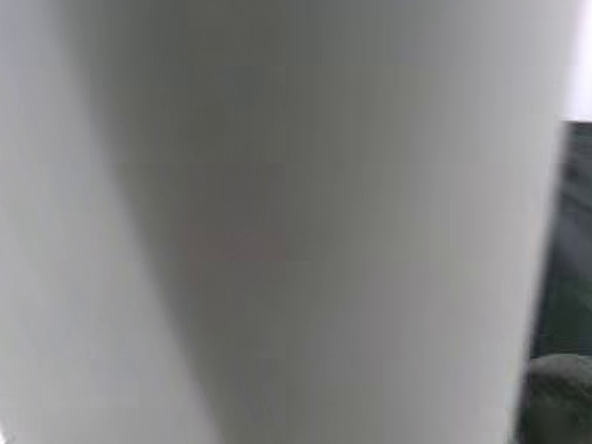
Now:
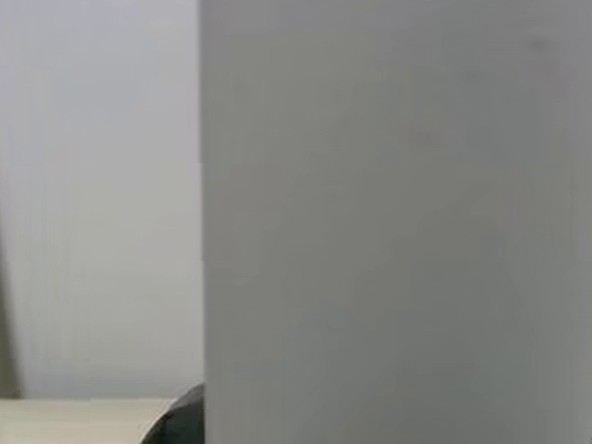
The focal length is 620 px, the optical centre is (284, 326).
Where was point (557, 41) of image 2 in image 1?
out of view
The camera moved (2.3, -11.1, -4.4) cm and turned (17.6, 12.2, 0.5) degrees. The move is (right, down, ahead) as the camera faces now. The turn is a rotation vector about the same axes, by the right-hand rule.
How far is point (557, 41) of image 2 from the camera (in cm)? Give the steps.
Match in image 1: out of view, so can't triangulate
Depth ≈ 5.5 cm
